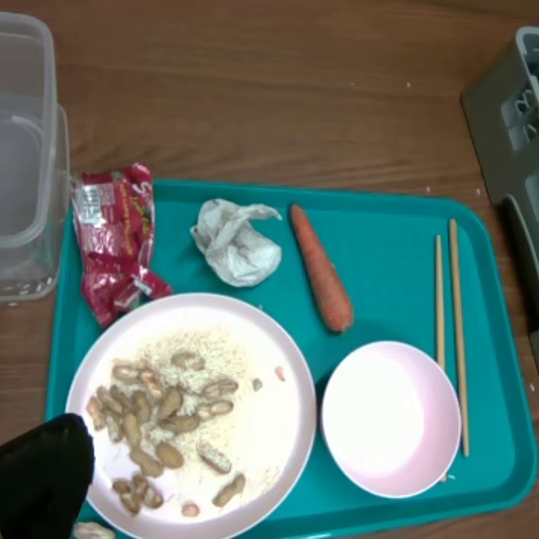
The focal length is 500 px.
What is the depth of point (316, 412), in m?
0.423
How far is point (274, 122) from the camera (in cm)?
52.4
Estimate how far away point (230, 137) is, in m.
0.501
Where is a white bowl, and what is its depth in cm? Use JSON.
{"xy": [392, 415], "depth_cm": 43.1}
